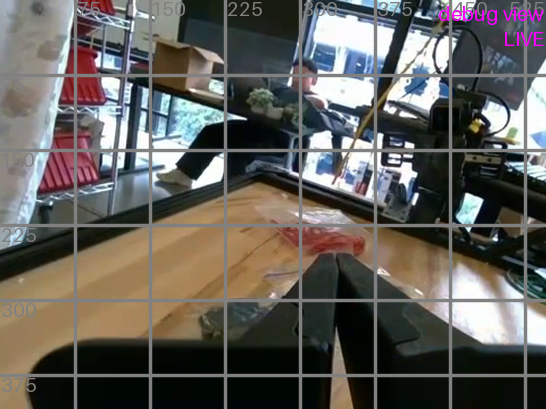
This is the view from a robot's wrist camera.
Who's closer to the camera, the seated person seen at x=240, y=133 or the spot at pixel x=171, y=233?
The spot at pixel x=171, y=233.
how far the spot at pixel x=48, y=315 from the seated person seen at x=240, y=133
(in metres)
2.41 meters.
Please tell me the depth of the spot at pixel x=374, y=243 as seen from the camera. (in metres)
0.61 meters.
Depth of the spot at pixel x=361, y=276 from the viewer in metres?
0.09 meters.
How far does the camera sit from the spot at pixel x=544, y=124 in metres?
2.28 meters.
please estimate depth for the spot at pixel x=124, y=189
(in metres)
2.97 meters.
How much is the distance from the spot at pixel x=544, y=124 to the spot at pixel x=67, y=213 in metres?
3.10 meters.
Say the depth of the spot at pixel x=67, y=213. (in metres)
2.35 meters.
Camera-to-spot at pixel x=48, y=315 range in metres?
0.33 meters.
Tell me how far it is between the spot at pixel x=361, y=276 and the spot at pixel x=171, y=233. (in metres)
0.46 meters.
